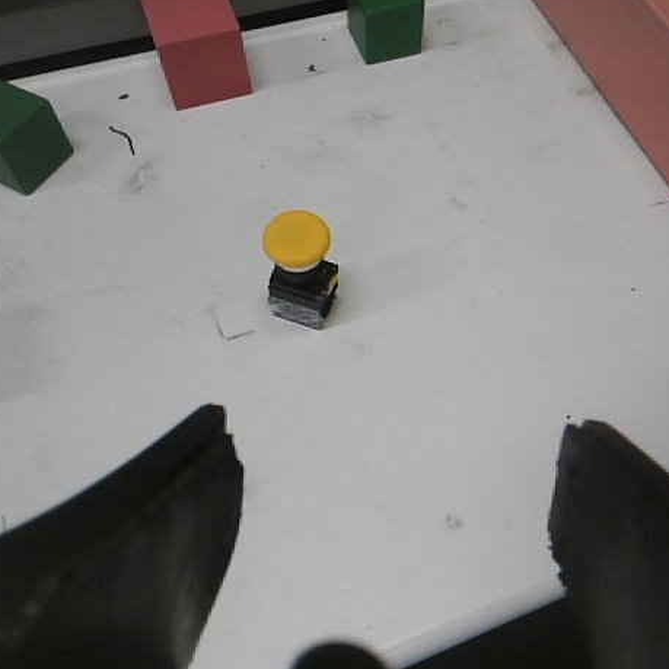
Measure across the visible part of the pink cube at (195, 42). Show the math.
Real size ~ 5.7 cm
Endpoints: (160, 54), (239, 29)
Size in the image = sqrt((239 - 160)**2 + (54 - 29)**2) = 83 px
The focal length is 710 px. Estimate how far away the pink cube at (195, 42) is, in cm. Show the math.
Distance = focal length * real size / size in the image = 710 * 5.7 / 83 = 48.8 cm
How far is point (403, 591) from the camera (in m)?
0.367
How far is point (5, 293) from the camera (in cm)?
45.4
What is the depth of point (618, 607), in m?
0.099
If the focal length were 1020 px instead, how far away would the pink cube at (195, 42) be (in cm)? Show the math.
Distance = focal length * real size / size in the image = 1020 * 5.7 / 83 = 70.0 cm
